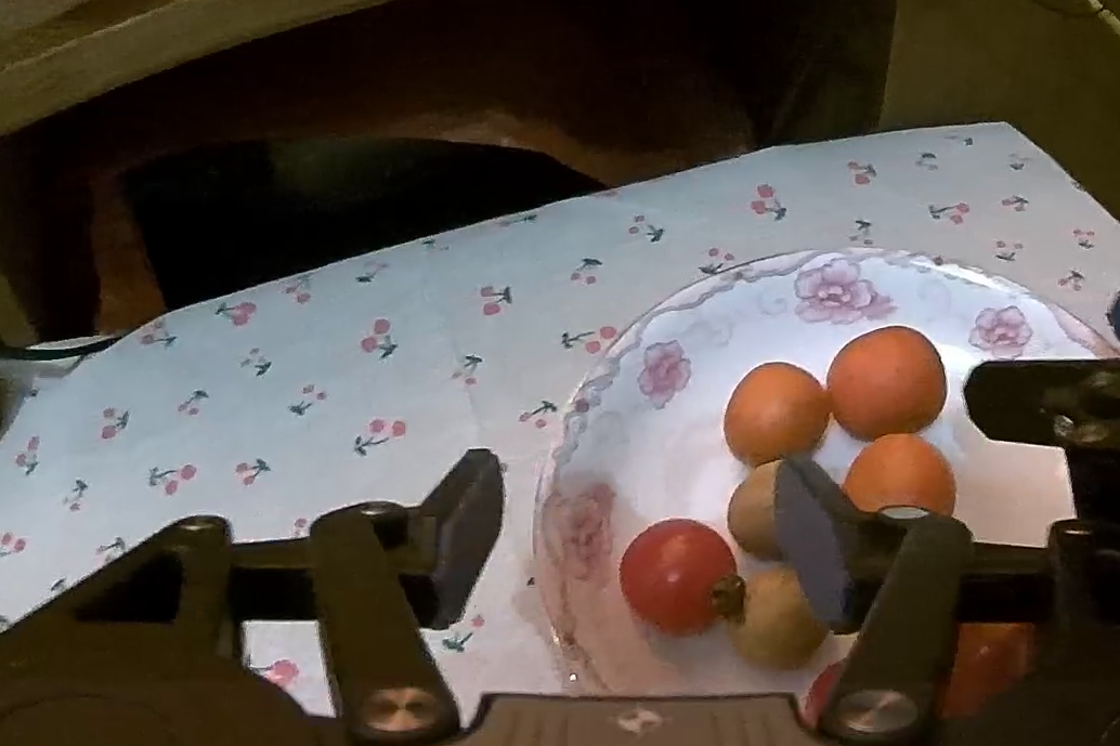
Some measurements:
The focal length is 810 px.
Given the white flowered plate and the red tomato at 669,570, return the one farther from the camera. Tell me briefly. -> The white flowered plate, by depth.
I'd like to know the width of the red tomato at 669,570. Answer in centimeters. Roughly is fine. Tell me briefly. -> About 2 cm across.
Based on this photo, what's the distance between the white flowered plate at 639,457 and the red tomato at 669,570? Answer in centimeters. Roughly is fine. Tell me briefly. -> Roughly 5 cm in a straight line.
